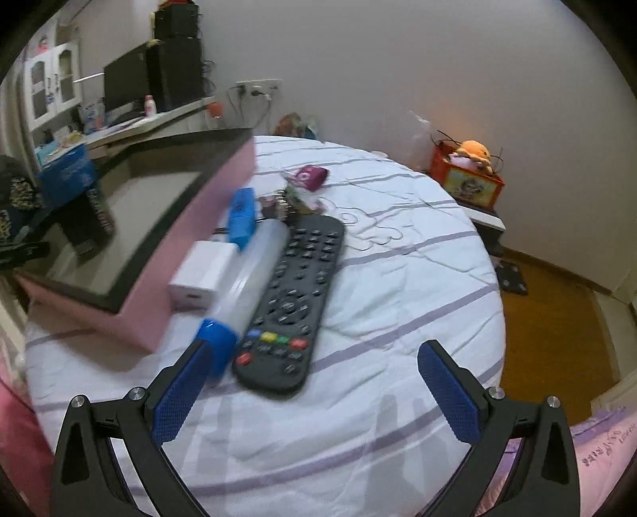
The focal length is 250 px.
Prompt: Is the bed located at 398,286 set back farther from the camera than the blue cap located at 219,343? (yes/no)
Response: yes

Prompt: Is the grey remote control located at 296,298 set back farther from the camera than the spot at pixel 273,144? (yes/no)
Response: no

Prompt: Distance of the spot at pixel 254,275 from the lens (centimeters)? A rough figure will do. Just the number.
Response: 16

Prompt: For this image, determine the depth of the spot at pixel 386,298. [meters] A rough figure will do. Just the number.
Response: 0.17

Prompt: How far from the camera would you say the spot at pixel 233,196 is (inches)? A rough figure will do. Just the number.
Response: 10

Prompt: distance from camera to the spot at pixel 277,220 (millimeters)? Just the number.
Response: 200

